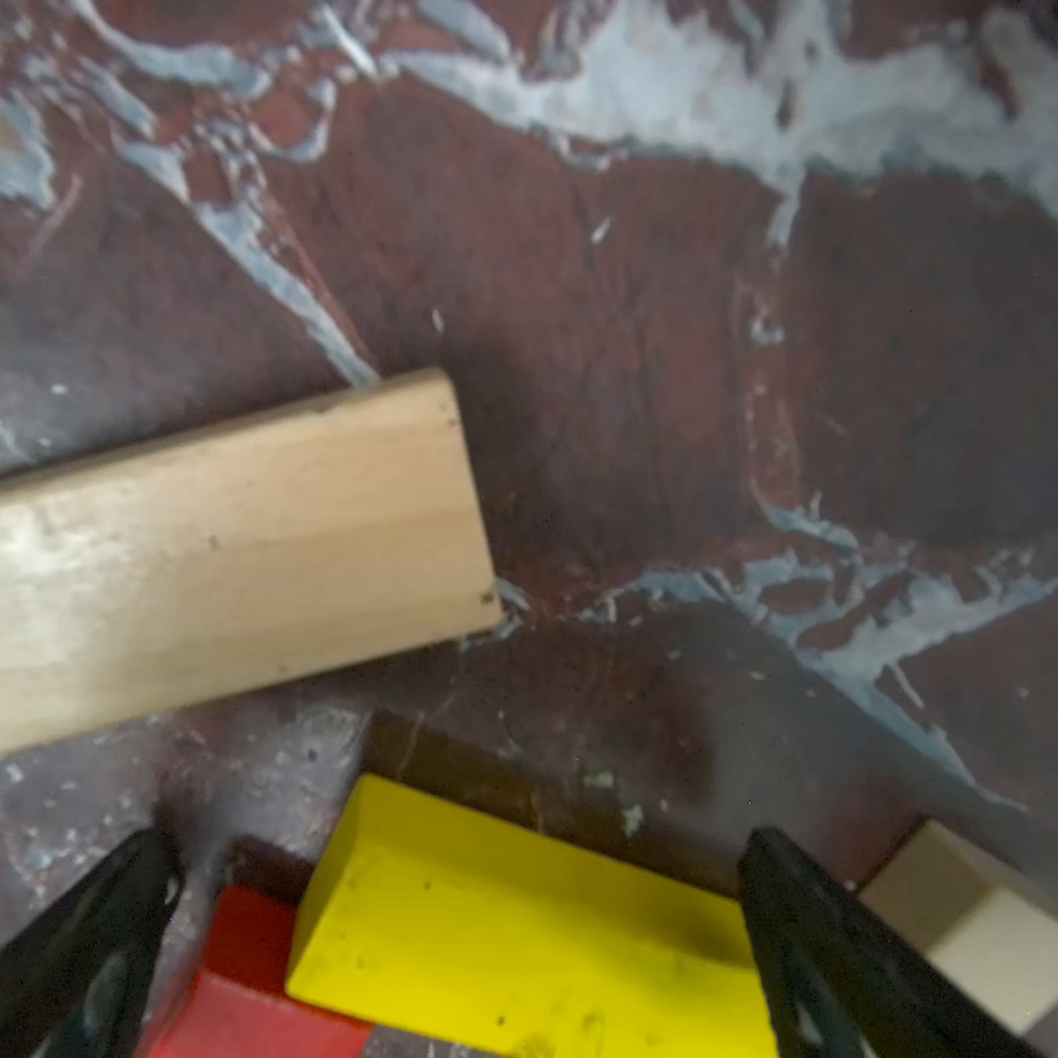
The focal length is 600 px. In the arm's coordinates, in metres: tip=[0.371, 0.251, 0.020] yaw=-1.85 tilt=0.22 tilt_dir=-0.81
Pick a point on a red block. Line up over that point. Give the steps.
Red block: at (253, 998)
Going straight down, the gripper lands at: (455, 858)
Offset right in the image ≈ -0.031 m
Offset up in the image ≈ -0.014 m
Image right, in the arm's axes = (cos(yaw), sin(yaw)) = (cos(-1.85), sin(-1.85)) = (-0.276, -0.961)
Image up, in the arm's axes = (-sin(yaw), cos(yaw)) = (0.961, -0.276)
Move = offset right · image right + offset up · image up = -0.031 · (-0.276, -0.961) + (-0.014) · (0.961, -0.276) = (-0.005, 0.034) m
Target = tip + move = (0.371, 0.251) + (-0.005, 0.034) = (0.366, 0.285) m
Length of the move = √((-0.005)² + 0.034²) = 0.034 m
Lined up to begin with (within 0.02 m)? 0.034 ≥ 0.02, so no
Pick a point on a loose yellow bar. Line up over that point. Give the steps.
Loose yellow bar: at (525, 934)
Going straight down, the gripper lands at: (455, 858)
Offset right in the image ≈ 0.010 m
Offset up in the image ≈ -0.006 m
Image right, in the arm's axes = (cos(yaw), sin(yaw)) = (cos(-1.85), sin(-1.85)) = (-0.276, -0.961)
Image up, in the arm's axes = (-sin(yaw), cos(yaw)) = (0.961, -0.276)
Move = offset right · image right + offset up · image up = 0.010 · (-0.276, -0.961) + (-0.006) · (0.961, -0.276) = (-0.009, -0.008) m
Target = tip + move = (0.371, 0.251) + (-0.009, -0.008) = (0.362, 0.243) m
Length of the move = √((-0.009)² + (-0.008)²) = 0.012 m
Lined up to begin with (within 0.02 m)? 0.012 < 0.02, so yes
